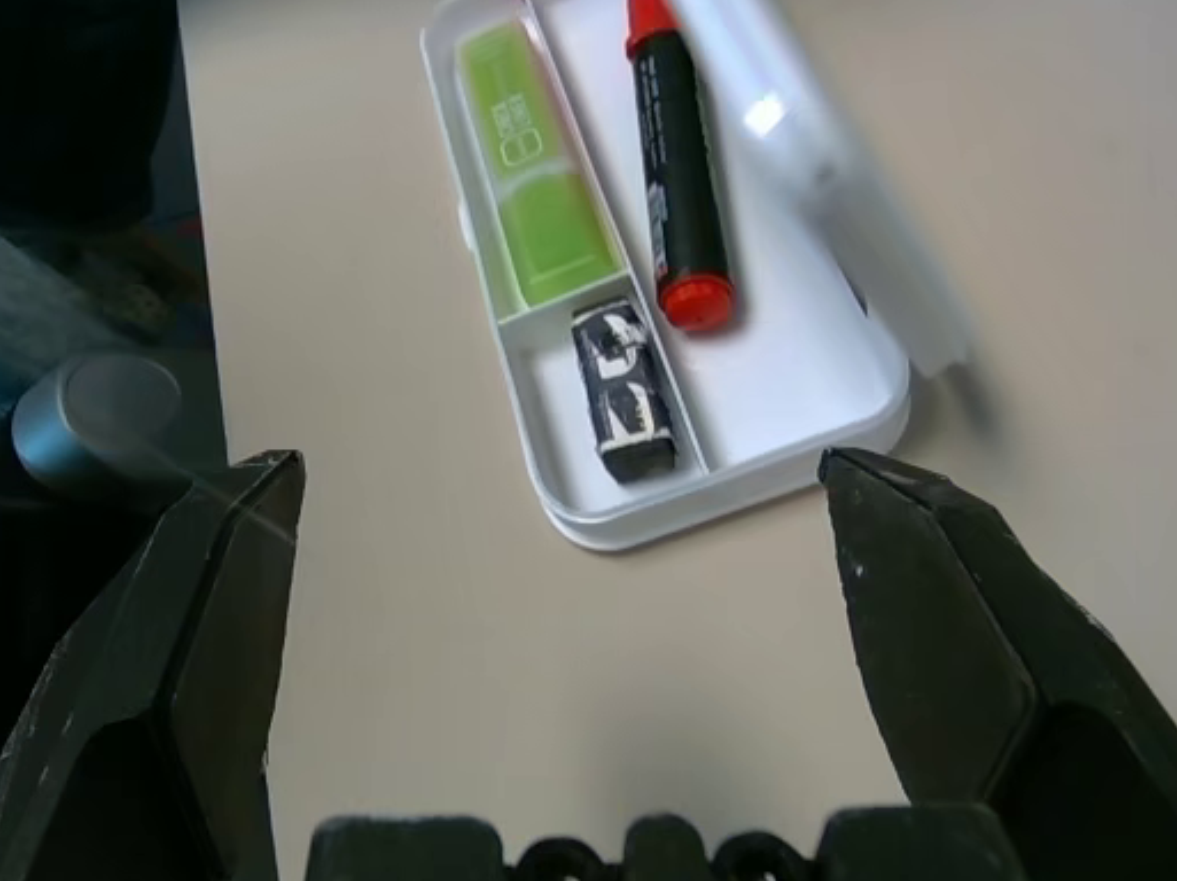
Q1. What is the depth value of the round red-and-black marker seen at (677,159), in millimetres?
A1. 234 mm

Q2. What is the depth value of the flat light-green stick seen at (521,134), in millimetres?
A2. 265 mm

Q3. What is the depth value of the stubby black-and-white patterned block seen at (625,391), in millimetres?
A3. 211 mm

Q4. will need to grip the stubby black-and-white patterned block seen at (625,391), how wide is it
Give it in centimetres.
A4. 1.8 cm

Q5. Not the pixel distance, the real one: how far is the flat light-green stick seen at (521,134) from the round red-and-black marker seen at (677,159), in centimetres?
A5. 5.3 cm

